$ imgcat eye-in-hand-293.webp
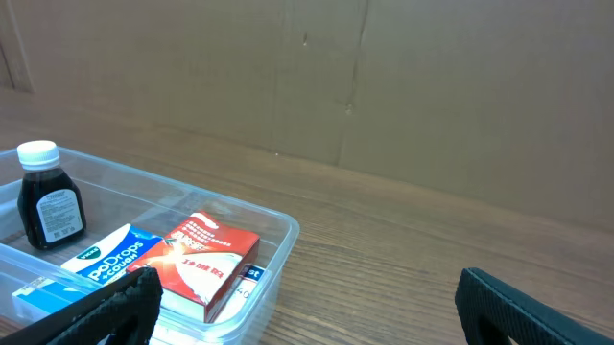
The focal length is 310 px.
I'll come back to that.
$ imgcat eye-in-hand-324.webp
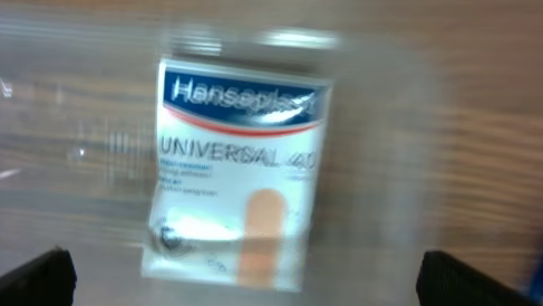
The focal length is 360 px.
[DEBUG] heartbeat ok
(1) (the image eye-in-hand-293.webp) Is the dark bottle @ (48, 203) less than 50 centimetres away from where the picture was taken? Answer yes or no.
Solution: Yes.
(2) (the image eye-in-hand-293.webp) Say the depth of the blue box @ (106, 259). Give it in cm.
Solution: 29.0 centimetres.
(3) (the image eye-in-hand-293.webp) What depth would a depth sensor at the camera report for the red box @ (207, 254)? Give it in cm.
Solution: 25.8 centimetres.
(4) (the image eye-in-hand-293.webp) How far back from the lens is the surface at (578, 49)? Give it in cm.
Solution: 46.3 centimetres.
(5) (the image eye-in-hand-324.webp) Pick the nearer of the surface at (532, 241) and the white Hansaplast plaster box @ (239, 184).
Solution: The white Hansaplast plaster box @ (239, 184).
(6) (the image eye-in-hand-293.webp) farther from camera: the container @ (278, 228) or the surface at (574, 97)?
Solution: The surface at (574, 97).
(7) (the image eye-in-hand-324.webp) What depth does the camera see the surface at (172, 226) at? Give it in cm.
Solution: 17.6 centimetres.
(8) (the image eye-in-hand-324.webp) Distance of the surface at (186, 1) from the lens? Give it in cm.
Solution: 19.6 centimetres.
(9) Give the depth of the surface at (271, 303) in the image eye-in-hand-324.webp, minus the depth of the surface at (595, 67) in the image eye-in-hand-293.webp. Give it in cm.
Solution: -23.4 centimetres.
